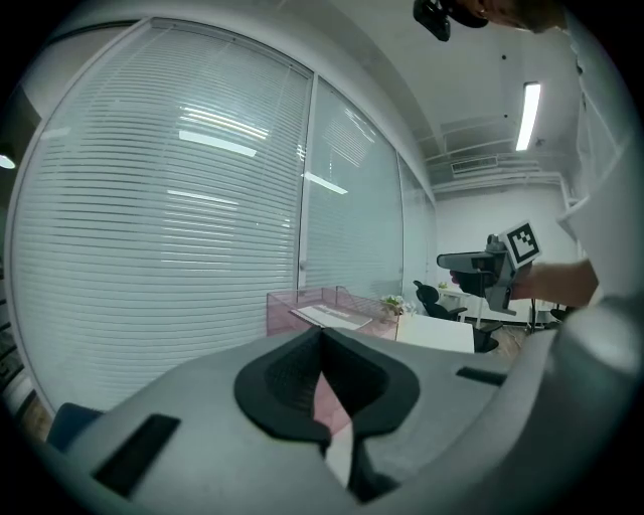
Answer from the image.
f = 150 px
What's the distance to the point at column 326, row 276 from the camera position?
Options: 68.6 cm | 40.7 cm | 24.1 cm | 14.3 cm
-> 68.6 cm
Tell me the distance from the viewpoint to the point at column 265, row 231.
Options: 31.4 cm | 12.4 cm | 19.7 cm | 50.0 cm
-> 50.0 cm
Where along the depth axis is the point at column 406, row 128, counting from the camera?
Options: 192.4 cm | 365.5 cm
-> 192.4 cm
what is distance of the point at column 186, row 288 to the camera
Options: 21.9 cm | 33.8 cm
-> 33.8 cm
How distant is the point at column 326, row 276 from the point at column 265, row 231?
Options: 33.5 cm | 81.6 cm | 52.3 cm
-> 33.5 cm
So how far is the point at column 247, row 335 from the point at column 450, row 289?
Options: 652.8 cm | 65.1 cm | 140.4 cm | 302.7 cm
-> 302.7 cm
